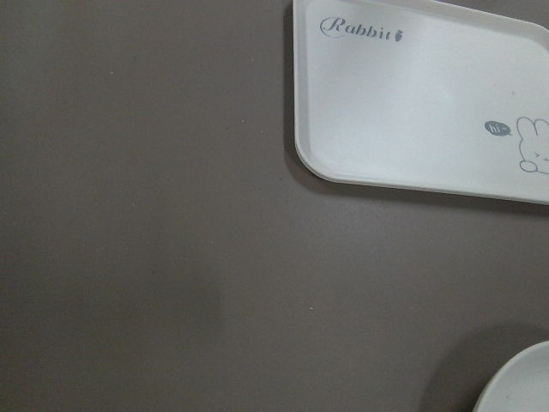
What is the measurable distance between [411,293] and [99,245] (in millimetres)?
223

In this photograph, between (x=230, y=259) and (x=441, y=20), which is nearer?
(x=230, y=259)

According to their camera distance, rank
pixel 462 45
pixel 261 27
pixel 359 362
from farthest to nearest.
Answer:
pixel 462 45 > pixel 261 27 > pixel 359 362

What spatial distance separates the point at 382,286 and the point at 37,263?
9.24 inches

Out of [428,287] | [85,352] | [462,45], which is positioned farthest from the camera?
[462,45]

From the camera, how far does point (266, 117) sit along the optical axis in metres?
0.33

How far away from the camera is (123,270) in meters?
0.26

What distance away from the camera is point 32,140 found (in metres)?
0.28

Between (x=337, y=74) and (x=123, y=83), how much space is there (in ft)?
0.61

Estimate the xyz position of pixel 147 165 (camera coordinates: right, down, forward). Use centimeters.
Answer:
(-9.4, -3.2, 29.4)

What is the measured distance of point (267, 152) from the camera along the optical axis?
0.32m

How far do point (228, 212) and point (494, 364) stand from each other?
22.3 centimetres

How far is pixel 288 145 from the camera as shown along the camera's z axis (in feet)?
1.07

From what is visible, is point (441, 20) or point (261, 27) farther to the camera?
point (441, 20)

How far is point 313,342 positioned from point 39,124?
0.25 meters

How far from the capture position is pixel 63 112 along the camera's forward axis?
11.66 inches

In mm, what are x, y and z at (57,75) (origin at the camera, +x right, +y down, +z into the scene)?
(-168, -103, 307)

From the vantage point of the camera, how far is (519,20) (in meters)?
0.45

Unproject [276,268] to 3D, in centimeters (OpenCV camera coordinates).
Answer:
(0.1, 4.3, 28.4)

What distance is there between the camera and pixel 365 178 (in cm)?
31.8

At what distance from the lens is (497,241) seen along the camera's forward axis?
0.33 metres

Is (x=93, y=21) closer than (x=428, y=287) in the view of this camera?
No

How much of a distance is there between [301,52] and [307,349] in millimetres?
258
